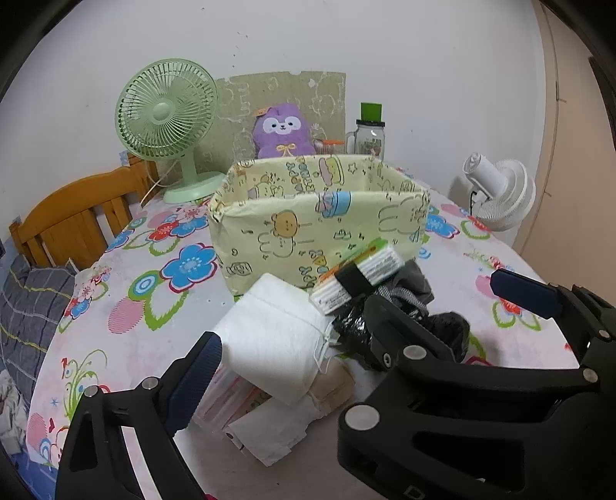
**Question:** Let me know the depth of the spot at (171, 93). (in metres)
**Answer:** Around 0.28 metres.

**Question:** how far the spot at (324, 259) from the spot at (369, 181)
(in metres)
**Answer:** That's roughly 0.16 metres.

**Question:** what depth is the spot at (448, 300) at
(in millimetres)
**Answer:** Its depth is about 217 millimetres.

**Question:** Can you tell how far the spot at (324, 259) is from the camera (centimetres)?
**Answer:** Roughly 21 centimetres.

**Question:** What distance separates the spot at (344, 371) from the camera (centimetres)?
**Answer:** About 15 centimetres from the camera.

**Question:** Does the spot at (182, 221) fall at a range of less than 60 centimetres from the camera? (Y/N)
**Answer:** Y.

